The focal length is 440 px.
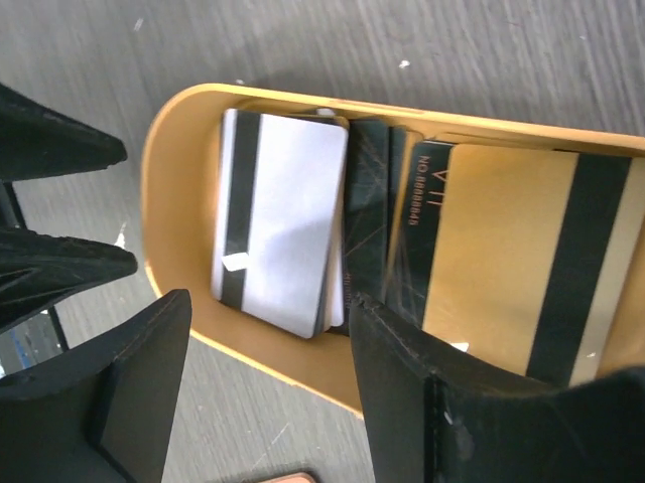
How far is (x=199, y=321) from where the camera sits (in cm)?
18.1

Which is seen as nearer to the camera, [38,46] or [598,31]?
[598,31]

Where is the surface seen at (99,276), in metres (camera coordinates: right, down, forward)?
(-0.090, 0.014, 0.167)

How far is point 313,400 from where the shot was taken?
212 millimetres

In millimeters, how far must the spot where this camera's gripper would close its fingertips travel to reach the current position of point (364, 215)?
48

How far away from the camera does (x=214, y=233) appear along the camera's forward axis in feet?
0.64

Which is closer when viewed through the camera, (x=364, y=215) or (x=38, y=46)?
(x=364, y=215)

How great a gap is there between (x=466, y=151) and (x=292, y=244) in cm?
7.0

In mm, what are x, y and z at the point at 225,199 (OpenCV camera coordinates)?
(-42, -18, 182)

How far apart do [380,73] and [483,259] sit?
0.08 m

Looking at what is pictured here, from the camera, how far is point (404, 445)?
0.09 metres

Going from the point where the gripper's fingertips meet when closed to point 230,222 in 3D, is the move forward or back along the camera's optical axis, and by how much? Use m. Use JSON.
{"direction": "forward", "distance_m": 0.036}

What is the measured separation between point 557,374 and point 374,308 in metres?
0.07

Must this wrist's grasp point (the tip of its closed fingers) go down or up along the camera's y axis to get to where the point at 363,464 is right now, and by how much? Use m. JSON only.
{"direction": "down", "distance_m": 0.086}

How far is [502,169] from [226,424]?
198 mm

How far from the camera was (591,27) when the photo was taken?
0.442ft

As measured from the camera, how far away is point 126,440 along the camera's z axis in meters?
0.08

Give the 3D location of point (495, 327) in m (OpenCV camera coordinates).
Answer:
(0.059, 0.030, 0.156)

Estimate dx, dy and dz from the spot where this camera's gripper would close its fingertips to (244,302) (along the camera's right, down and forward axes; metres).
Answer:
(-0.016, 0.007, 0.042)

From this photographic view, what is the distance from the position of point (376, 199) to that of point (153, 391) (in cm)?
9.9

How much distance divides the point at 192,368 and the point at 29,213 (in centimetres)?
17.0

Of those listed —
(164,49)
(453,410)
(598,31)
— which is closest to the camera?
(453,410)

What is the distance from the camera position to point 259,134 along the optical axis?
0.17 meters

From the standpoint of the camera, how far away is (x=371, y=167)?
15.8cm

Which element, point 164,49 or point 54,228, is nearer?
point 164,49

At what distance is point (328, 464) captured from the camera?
0.712 feet

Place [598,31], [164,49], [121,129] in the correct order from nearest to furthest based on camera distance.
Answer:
[598,31] → [164,49] → [121,129]
